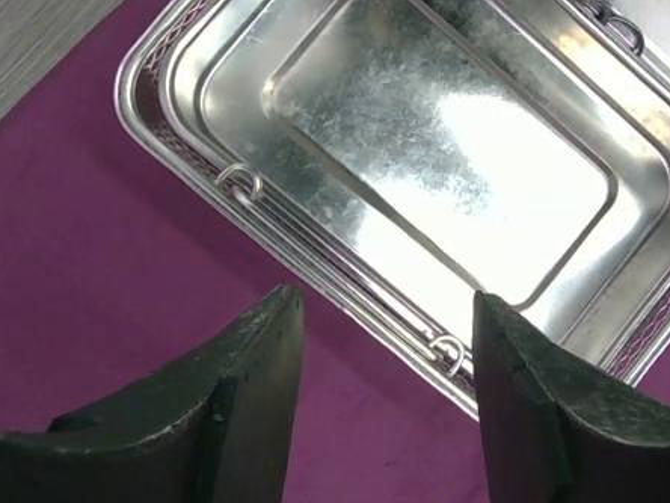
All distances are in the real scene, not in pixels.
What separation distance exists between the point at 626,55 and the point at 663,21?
0.065 m

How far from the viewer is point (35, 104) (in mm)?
327

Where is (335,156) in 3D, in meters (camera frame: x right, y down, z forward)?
(0.001, -0.047, 0.325)

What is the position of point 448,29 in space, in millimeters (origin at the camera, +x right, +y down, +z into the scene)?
(58, -113, 323)

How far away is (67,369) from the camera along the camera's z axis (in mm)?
334

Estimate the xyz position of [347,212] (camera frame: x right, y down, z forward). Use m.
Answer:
(0.007, -0.020, 0.327)

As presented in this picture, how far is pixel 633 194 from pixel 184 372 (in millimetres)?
298

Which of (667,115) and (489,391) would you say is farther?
(667,115)

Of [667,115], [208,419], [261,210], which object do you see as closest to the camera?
[208,419]

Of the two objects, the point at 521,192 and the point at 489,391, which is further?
the point at 521,192

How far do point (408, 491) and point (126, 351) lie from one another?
0.524ft

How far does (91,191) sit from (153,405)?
0.889 feet

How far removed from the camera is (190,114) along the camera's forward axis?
1.032ft

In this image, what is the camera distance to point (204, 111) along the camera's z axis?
321 millimetres

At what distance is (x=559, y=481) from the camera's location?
0.067 meters

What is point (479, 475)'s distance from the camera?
1.122 ft

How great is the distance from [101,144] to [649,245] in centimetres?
28.1

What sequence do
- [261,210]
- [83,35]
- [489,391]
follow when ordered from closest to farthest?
[489,391], [261,210], [83,35]

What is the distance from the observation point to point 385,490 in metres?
0.341

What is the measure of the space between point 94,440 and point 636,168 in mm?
325

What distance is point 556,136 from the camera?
0.327 metres

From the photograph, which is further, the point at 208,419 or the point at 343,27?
the point at 343,27

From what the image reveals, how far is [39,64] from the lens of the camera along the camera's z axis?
0.326 m
